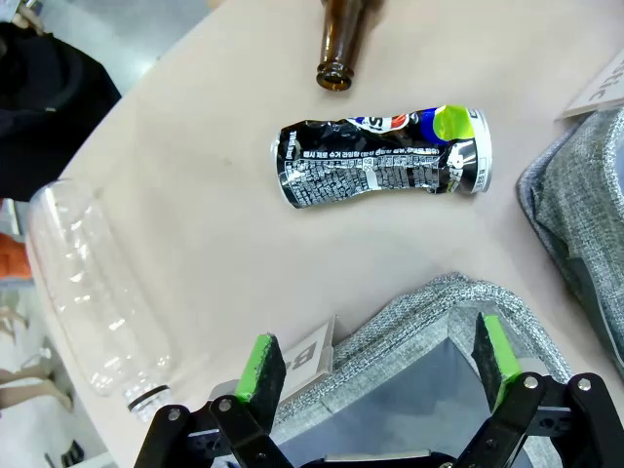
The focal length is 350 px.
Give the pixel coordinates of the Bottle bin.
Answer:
(429, 312)

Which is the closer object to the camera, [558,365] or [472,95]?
[558,365]

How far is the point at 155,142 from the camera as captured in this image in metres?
0.32

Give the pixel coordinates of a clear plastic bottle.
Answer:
[88, 292]

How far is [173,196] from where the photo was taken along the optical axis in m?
0.30

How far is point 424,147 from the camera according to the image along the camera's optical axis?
0.642ft

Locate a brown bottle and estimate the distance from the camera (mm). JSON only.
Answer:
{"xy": [341, 39], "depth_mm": 246}

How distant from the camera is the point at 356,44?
0.842 feet

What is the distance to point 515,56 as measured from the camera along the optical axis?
22.9cm

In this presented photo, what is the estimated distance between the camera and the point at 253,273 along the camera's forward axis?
0.888 ft

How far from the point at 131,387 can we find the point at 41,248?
224 millimetres

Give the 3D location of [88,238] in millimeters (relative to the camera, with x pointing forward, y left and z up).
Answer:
(330, 243, 1)

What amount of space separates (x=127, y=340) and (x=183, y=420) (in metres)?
0.26

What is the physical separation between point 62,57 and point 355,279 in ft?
2.21

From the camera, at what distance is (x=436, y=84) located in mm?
246

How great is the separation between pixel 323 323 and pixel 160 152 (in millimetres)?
220

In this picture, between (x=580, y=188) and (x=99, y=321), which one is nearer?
(x=580, y=188)

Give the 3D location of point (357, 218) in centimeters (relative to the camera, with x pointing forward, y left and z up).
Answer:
(25.2, -3.2, 1.5)

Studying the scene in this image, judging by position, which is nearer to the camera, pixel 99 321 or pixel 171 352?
pixel 171 352

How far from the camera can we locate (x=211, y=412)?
0.09 meters

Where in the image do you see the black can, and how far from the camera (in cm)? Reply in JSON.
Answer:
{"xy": [380, 156], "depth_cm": 20.1}
